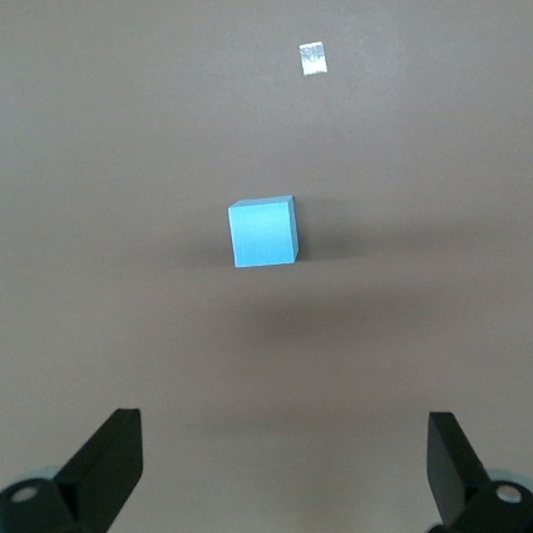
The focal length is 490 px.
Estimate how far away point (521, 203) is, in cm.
51.9
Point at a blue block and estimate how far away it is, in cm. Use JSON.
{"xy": [261, 222], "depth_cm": 48.7}
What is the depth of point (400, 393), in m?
0.573
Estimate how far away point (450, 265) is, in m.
0.537
